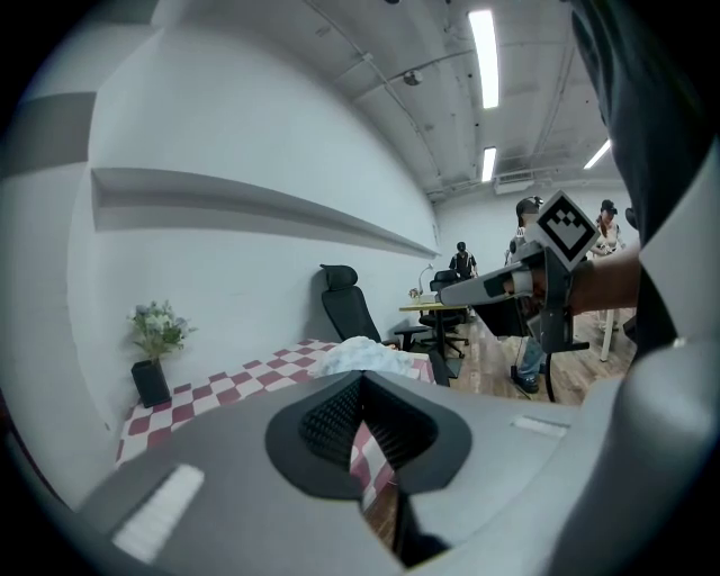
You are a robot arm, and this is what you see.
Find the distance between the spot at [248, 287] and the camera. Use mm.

The camera is 686 millimeters from the spot at [248, 287].

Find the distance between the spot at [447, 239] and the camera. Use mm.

The camera is 4296 millimeters from the spot at [447, 239].

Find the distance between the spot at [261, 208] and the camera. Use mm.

The camera is 749 millimeters from the spot at [261, 208].

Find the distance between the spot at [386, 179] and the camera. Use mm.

The camera is 1755 millimeters from the spot at [386, 179].

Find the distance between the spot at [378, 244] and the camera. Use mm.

The camera is 1723 millimeters from the spot at [378, 244].

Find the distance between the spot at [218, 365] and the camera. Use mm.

The camera is 534 millimeters from the spot at [218, 365].

